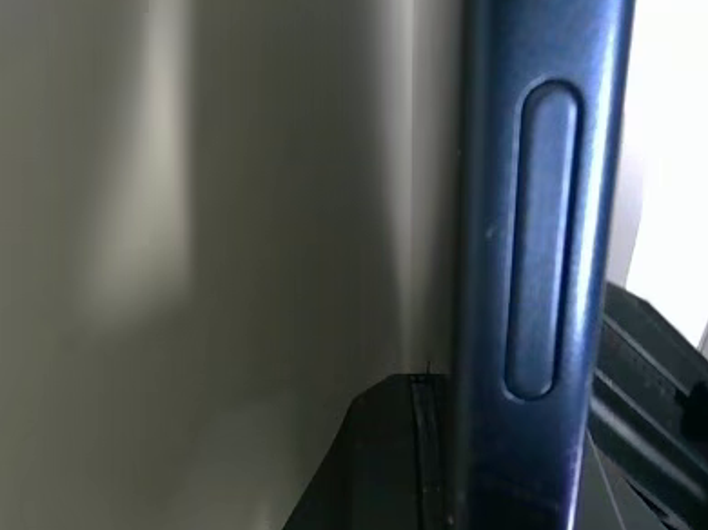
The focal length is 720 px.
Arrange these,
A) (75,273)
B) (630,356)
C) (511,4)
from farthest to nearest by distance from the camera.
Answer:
(630,356), (75,273), (511,4)

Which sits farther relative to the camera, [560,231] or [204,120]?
[204,120]

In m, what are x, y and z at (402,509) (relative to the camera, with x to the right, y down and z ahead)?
(0.004, 0.023, 0.064)

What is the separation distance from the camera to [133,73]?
8.0 cm

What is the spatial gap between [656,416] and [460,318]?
8.5 centimetres

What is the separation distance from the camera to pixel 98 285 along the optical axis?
78mm

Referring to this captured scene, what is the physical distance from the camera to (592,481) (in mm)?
70

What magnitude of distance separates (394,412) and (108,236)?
0.036 meters

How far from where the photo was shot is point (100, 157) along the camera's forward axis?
0.256 ft

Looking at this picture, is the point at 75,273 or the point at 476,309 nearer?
the point at 476,309

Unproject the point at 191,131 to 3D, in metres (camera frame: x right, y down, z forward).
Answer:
(-0.019, -0.015, 0.086)

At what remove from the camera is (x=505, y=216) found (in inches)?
2.15

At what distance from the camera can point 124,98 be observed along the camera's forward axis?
0.080 metres

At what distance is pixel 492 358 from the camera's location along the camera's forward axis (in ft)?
0.179

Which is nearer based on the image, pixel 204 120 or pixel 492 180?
pixel 492 180

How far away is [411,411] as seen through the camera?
0.247 feet

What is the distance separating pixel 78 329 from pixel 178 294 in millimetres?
12

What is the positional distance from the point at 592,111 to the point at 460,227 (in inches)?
0.52

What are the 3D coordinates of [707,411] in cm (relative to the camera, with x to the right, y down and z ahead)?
(6.6, 2.7, 12.9)

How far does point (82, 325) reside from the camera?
0.076 m

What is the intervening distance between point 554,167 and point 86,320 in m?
0.051

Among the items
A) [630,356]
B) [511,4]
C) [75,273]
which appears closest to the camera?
[511,4]
